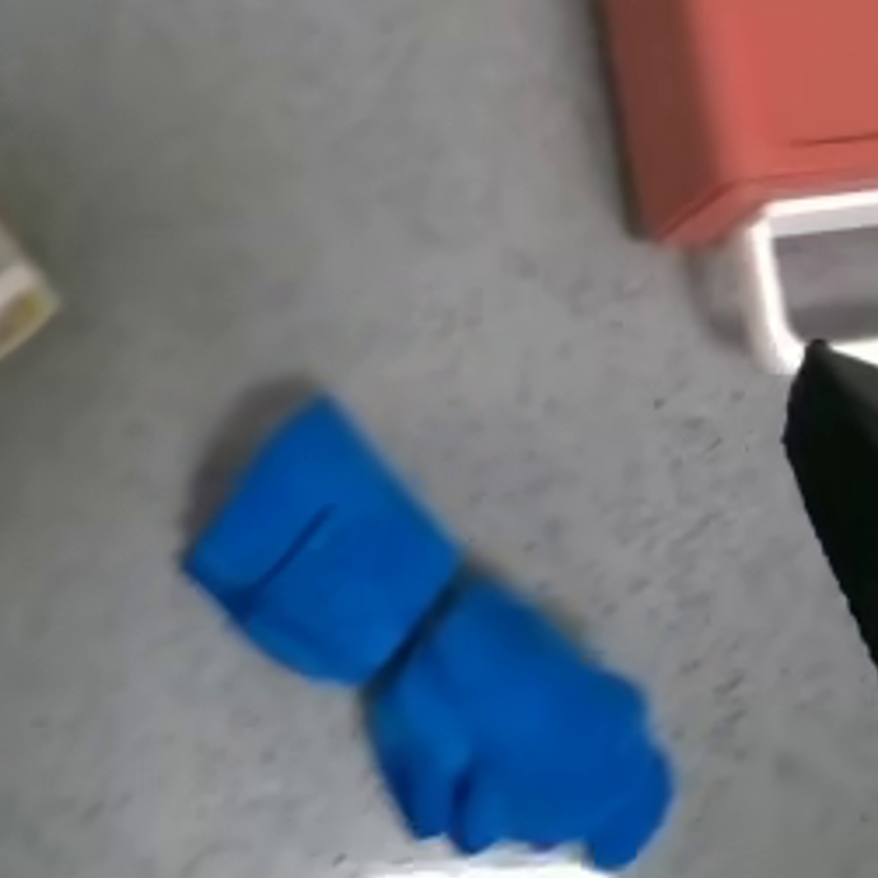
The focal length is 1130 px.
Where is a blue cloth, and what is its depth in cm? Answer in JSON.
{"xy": [522, 760], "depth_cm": 33.7}
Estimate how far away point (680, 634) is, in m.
0.394
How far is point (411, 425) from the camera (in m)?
0.399
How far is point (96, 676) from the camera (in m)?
0.385
